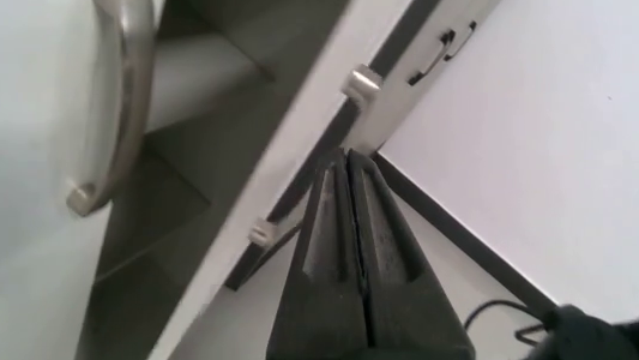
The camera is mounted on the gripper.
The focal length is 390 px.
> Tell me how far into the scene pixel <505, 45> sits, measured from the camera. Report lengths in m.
roughly 0.94 m
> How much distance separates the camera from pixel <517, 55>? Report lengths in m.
roughly 0.94 m
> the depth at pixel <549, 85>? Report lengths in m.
roughly 0.93 m
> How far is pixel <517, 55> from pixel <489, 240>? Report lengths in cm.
roughly 48 cm
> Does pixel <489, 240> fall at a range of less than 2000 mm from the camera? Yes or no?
yes
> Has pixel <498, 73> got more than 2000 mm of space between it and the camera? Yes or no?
no
